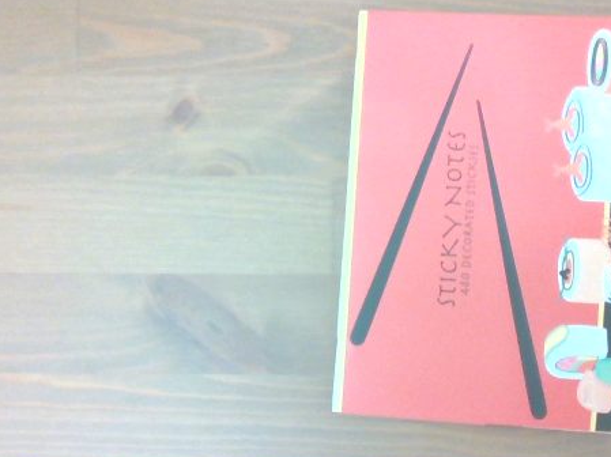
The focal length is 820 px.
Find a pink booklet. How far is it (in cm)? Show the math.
Position in the image: (490, 222)
Edges: (483, 423), (511, 15)
Size in pixels = √((511 − 483)² + (423 − 15)²) = 409 px
True size ≈ 18.0 cm
Depth = focal length × true size / size in pixels = 820 × 18.0 / 409 = 36.1 cm
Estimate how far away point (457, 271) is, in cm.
36.3
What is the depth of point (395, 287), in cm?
36.4
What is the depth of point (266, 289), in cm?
37.2
